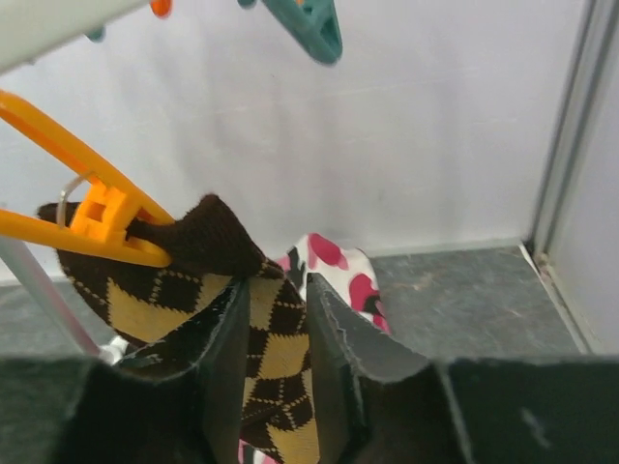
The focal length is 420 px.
(1) The spot at (229,48) further away than the spot at (460,299)? Format: JSON
Solution: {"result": false}
(2) Of the spot at (84,75) and the spot at (97,338), which one is farther from the camera? Format: JSON
Solution: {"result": "spot at (97,338)"}
(3) What's the depth to the spot at (256,305)? Answer in cm. Round it. Format: JSON
Solution: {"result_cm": 15}
(4) How far is the spot at (280,304) from where the picture was taken? Answer in cm. Round it. Format: JSON
Solution: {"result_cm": 16}
(5) is the camera less than 20 centimetres away from the spot at (548,155)
Format: JSON
Solution: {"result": false}
